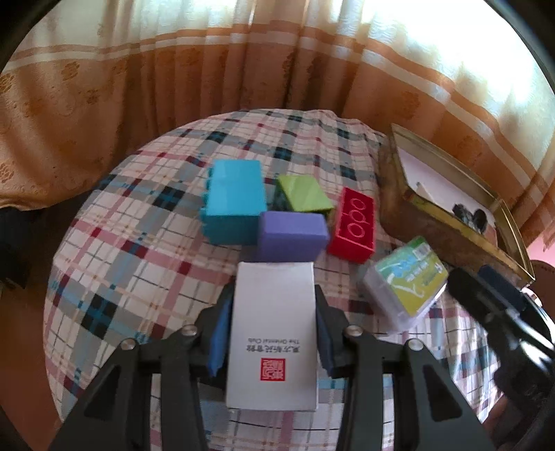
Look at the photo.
Subtracting the depth of the white card box at (274, 333) from that of the tray at (447, 222) gives 5.2 cm.
The camera is separated from the spot at (285, 93) by 46.1 cm.
Of the green label at (406, 281) and the red brick at (354, 226), the more distant from the viewpoint is the red brick.
The Euclidean distance from the purple block at (293, 236) to the spot at (247, 339) measures 5.9 cm.
Of the spot at (199, 184) and the plaid tablecloth at (139, 264), the more distant from the viewpoint is the spot at (199, 184).
As far as I can tell, the green block at (304, 193) is 14.9 cm from the camera.
Of the blue block at (234, 205) and the spot at (171, 330), the shallower in depth is the spot at (171, 330).
In this image, the depth of the purple block at (293, 236) is roughly 11.5 cm.
